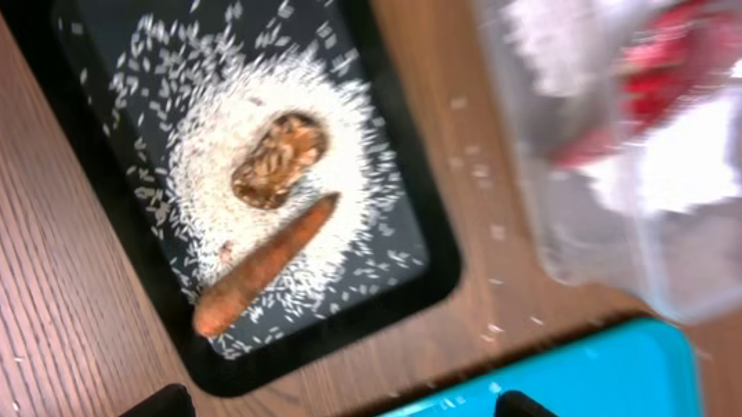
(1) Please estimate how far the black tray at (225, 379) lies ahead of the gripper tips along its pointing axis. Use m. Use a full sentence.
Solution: In the pointing direction, the distance still to close between the jaws and the black tray at (225, 379) is 0.156 meters.
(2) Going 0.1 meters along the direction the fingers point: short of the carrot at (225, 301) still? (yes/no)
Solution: Yes
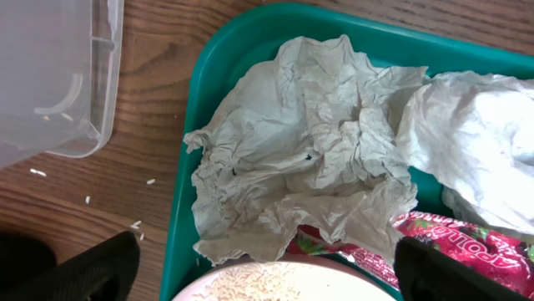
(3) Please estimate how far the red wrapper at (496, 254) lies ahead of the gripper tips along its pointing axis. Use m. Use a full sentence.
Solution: In the pointing direction, the distance still to close between the jaws and the red wrapper at (496, 254) is 0.018 meters.
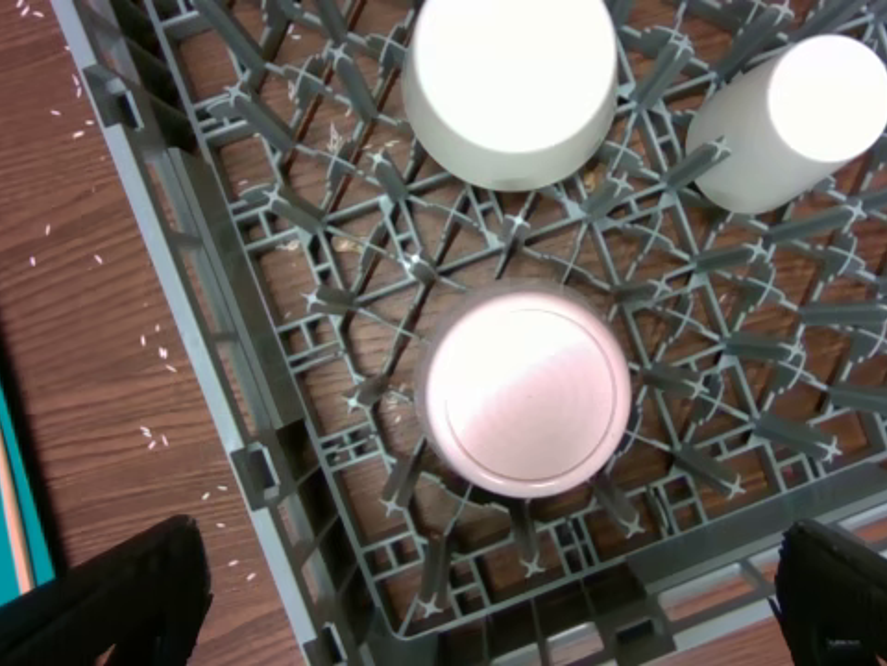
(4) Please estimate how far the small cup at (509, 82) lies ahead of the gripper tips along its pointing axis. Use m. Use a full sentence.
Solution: In the pointing direction, the distance still to close between the jaws and the small cup at (509, 82) is 0.232 meters.
